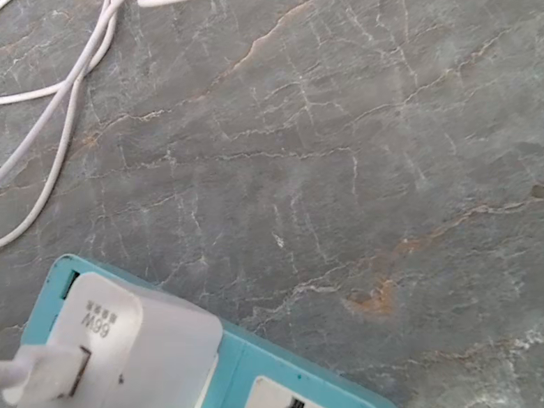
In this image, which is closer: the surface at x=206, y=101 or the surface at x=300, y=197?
The surface at x=300, y=197.
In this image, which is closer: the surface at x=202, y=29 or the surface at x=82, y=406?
The surface at x=82, y=406.
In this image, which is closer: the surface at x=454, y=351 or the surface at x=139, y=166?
The surface at x=454, y=351.
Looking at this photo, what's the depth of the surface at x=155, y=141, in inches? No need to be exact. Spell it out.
Ten inches.
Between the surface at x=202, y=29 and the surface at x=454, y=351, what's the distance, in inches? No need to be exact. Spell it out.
Eight inches.
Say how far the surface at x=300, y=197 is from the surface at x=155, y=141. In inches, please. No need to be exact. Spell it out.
Three inches.
